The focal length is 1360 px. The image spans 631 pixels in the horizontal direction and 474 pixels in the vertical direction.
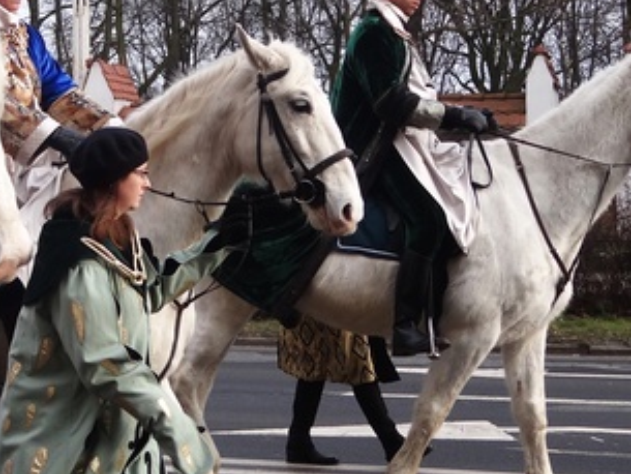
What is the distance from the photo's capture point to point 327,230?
19.0ft

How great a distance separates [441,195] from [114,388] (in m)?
3.68

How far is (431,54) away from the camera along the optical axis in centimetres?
4091

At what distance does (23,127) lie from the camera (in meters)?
4.72

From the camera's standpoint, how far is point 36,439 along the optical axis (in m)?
4.07

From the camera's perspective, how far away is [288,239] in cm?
722

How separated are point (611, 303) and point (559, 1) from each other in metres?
14.6

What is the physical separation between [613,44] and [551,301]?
3919 cm

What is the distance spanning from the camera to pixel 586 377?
13.3 m

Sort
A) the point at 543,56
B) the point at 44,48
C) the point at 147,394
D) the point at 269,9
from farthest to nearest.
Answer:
the point at 269,9
the point at 543,56
the point at 44,48
the point at 147,394

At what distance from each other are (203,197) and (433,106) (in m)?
1.84

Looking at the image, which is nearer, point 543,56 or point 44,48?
point 44,48

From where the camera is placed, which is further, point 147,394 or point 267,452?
point 267,452

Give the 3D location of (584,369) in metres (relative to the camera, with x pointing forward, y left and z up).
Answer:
(14.11, -2.70, -1.33)

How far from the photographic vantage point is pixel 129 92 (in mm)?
29165

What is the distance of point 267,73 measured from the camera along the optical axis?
19.2ft

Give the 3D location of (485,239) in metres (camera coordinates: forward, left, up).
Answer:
(7.35, -0.90, -0.01)

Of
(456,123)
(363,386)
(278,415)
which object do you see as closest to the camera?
(456,123)

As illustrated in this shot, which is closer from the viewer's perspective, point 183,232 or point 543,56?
point 183,232

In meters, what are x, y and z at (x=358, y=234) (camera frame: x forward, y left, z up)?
(7.34, -0.23, 0.01)

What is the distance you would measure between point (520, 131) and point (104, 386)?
4720mm

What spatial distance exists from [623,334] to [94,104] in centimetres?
1123

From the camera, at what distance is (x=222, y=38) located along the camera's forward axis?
4808 cm
